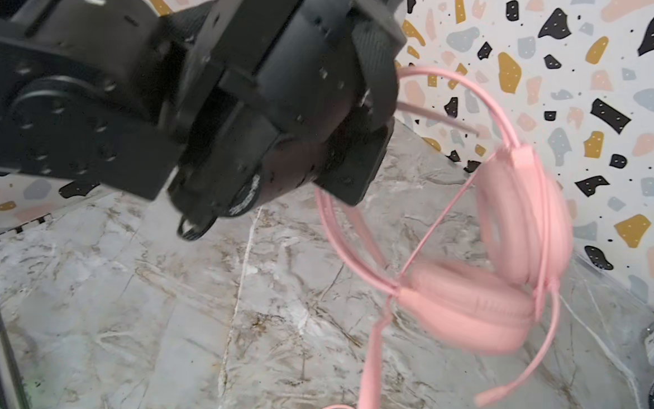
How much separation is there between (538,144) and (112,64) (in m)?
0.636

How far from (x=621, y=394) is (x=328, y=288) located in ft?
1.319

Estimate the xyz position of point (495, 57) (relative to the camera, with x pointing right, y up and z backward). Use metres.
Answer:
(0.277, 0.225, -0.610)

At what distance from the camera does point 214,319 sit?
500 millimetres

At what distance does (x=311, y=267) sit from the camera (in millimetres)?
558

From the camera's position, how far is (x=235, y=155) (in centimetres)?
17.9

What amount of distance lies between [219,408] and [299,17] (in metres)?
0.417

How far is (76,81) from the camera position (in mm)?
139

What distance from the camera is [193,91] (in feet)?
0.514

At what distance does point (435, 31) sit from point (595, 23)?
0.257m

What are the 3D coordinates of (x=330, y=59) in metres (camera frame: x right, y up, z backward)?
(0.002, 0.054, -0.153)

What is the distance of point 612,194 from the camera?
54.9 cm

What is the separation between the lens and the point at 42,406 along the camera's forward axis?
0.426 m

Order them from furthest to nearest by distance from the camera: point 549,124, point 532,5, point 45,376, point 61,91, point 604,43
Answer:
point 549,124
point 532,5
point 604,43
point 45,376
point 61,91

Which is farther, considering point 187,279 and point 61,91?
point 187,279

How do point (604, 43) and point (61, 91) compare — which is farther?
point (604, 43)

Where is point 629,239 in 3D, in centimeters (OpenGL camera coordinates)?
(46.6, -5.1, -55.3)

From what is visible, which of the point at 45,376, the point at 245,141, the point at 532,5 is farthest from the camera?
the point at 532,5

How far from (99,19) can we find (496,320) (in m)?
0.286

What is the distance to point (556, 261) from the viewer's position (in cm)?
27.8

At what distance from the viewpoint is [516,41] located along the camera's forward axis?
575 millimetres

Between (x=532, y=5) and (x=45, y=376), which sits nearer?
(x=45, y=376)

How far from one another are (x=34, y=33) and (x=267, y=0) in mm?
80
